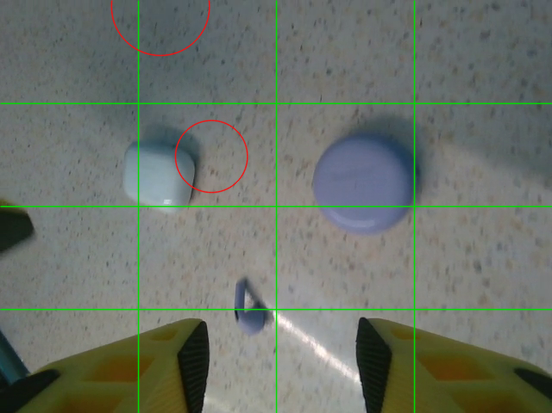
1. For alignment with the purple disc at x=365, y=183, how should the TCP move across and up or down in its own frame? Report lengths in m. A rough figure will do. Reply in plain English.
Slide 0.04 metres to the right and 0.01 metres up.
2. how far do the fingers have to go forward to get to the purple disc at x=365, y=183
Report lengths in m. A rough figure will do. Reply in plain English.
Still 0.08 metres.
